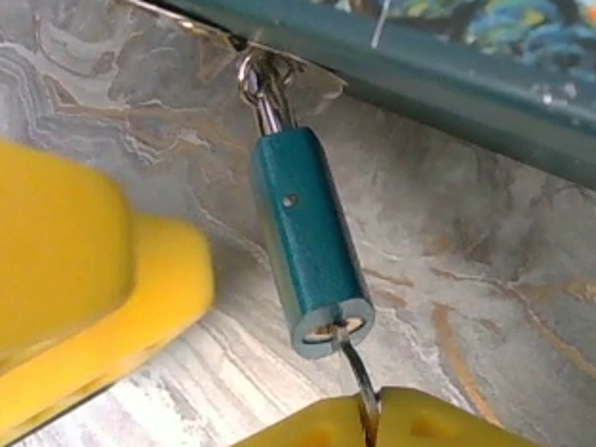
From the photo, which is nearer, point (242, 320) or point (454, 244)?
point (454, 244)

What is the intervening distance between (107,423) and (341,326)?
10.4 centimetres

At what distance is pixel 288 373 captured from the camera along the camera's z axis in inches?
5.82

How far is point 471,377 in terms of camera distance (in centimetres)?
12.4

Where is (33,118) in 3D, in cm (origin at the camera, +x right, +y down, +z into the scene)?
(-7.7, -3.1, 22.2)

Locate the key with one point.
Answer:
(355, 369)

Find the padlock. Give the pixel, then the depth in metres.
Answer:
(315, 238), 0.090 metres

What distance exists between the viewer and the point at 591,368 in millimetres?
112

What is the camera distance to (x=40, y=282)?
8.1 cm

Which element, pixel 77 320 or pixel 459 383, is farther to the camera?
pixel 459 383

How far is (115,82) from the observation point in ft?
0.659

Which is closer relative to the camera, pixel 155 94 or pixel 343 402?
pixel 343 402

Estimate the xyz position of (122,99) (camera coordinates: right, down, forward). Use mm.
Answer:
(-46, -33, 197)

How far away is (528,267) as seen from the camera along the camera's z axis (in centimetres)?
12.0

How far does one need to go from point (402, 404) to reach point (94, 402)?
0.372 feet

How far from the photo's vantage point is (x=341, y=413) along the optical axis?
0.285 feet

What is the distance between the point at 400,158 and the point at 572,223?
0.036 metres

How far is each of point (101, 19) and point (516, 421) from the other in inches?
6.16

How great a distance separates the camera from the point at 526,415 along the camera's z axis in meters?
0.117
